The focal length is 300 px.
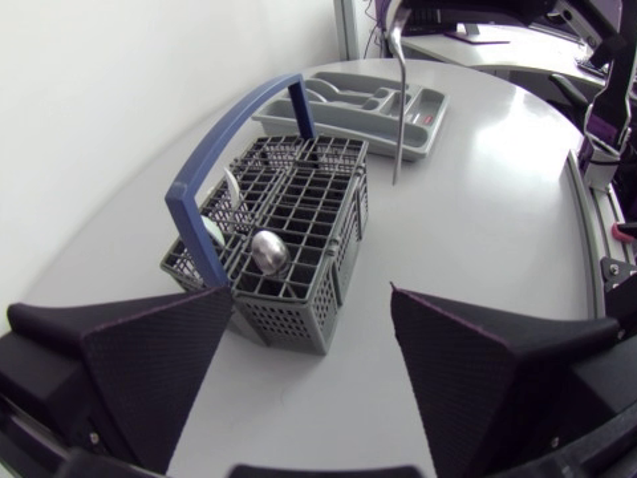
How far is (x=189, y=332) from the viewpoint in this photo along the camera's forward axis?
7.3cm

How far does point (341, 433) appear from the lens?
0.240 meters

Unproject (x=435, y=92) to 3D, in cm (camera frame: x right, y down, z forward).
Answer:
(27.2, -33.6, 59.9)

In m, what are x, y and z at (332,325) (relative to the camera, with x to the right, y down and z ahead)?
(0.014, 0.089, 0.300)

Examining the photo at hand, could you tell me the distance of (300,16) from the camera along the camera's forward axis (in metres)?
0.965

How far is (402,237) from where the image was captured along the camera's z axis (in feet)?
1.260

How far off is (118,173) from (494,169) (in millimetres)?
778

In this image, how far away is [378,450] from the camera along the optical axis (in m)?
0.223

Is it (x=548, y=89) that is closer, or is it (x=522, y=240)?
(x=522, y=240)

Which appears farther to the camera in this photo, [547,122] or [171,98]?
[171,98]

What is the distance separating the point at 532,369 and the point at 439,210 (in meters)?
0.399

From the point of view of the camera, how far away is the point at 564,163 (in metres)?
0.431

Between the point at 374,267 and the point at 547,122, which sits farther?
the point at 547,122

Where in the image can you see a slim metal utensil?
[401,117]

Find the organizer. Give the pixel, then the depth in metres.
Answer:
[351,98], 0.654 metres

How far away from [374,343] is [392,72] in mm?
817

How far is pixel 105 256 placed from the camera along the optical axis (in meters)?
0.441

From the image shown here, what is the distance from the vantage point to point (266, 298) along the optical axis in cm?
21.3

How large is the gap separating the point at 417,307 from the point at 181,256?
22.3cm
